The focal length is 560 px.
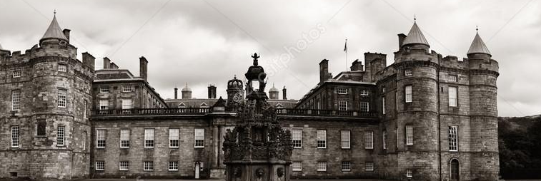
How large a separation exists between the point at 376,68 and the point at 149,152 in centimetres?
2285

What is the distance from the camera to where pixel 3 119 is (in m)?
44.6

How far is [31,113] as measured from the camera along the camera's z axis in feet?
143

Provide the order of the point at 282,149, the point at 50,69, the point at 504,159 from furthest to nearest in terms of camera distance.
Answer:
the point at 504,159, the point at 50,69, the point at 282,149

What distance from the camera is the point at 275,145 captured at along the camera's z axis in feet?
73.0

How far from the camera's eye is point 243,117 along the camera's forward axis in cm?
2271

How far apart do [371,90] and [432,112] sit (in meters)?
9.37

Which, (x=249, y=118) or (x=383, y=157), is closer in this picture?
(x=249, y=118)

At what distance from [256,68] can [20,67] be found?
2935 centimetres

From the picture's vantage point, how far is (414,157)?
44.1 m

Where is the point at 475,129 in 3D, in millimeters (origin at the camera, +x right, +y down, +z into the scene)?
(16861, 3219, 46908)

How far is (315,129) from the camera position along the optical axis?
162 feet

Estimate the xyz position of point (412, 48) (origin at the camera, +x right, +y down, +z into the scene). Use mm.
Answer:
(11193, -3304, 45015)

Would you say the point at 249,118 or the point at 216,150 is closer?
the point at 249,118

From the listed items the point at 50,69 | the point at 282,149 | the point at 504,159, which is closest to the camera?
the point at 282,149

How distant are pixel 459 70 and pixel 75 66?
31.7m

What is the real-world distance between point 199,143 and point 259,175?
27.0 metres

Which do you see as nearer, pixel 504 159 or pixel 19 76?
pixel 19 76

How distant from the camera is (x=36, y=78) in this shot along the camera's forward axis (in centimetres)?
4329

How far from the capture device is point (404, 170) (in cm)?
4435

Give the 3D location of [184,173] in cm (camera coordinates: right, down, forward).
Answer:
(-741, 713, 4742)

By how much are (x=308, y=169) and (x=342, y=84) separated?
379 inches

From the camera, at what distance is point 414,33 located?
4562cm
